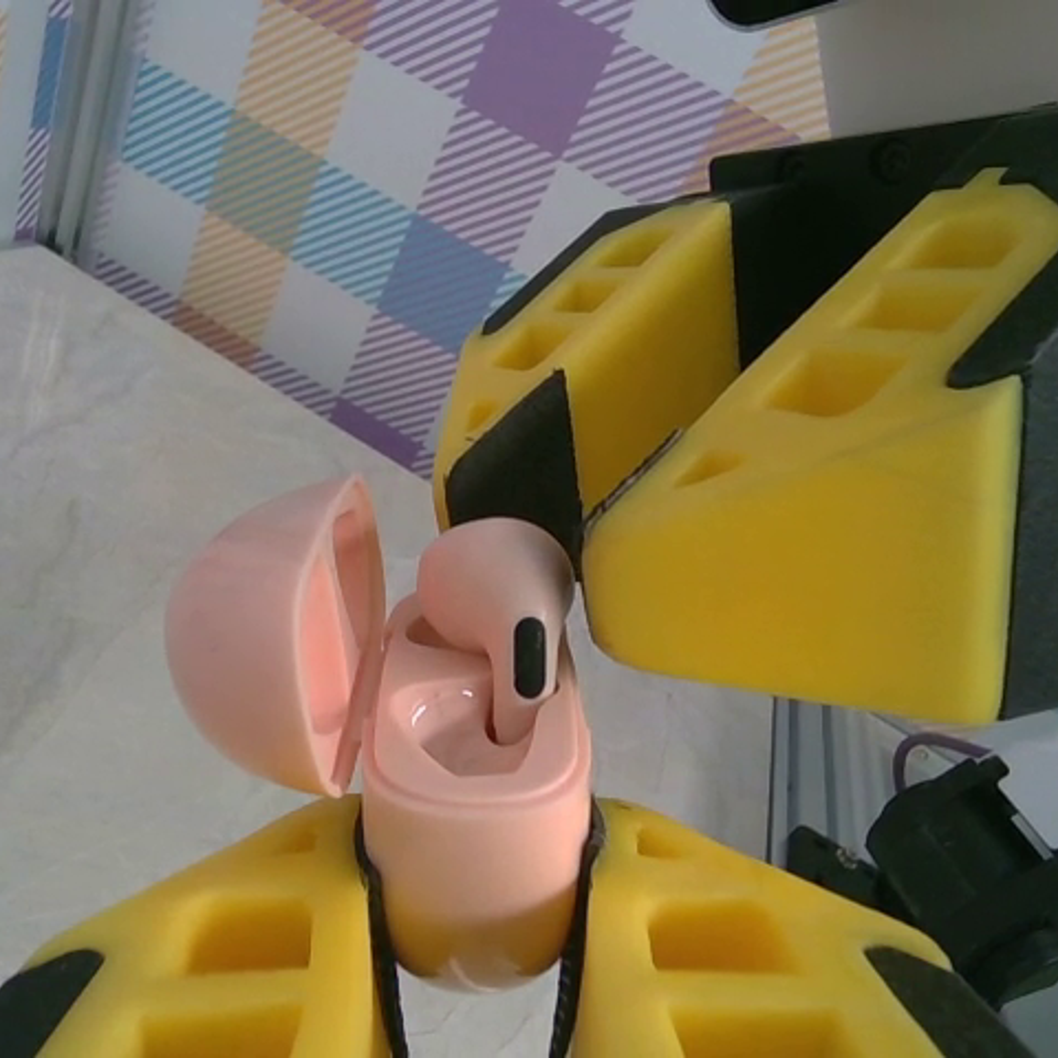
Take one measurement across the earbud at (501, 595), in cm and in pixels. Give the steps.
True size ≈ 1.9 cm
Opposite edges: (460, 525), (555, 687)
Apparent size = √((555 − 460)² + (687 − 525)²) = 188 px
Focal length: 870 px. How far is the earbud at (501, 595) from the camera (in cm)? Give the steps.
Depth = focal length × true size ÷ apparent size = 870 × 1.9 ÷ 188 = 8.8 cm
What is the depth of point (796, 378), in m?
0.09
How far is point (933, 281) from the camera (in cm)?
8.5
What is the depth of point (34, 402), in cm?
55.7
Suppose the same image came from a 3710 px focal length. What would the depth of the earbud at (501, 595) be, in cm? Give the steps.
Depth = focal length × true size ÷ apparent size = 3710 × 1.9 ÷ 188 = 37.5 cm
